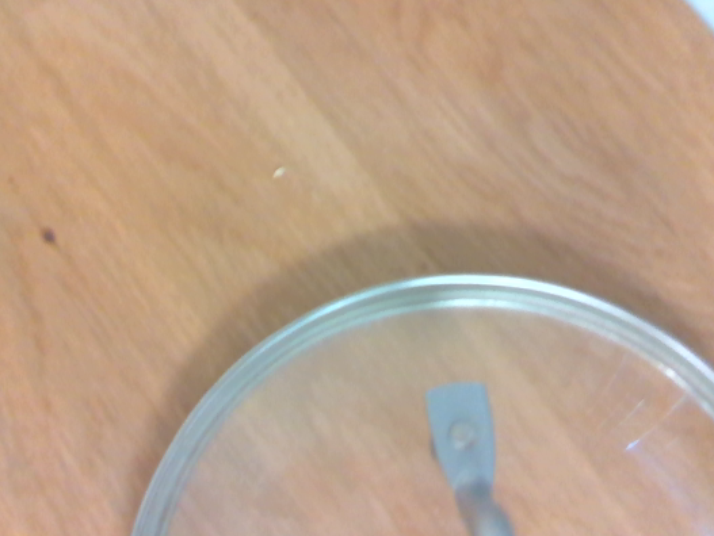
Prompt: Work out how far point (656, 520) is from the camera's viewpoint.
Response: Roughly 0.206 meters

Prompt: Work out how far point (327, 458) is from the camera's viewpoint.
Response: Roughly 0.208 meters

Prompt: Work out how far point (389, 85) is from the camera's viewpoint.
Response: Roughly 0.230 meters

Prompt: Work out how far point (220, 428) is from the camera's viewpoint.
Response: Roughly 0.209 meters

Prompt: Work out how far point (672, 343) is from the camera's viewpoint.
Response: Roughly 0.209 meters

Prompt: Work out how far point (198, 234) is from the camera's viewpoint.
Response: Roughly 0.221 meters

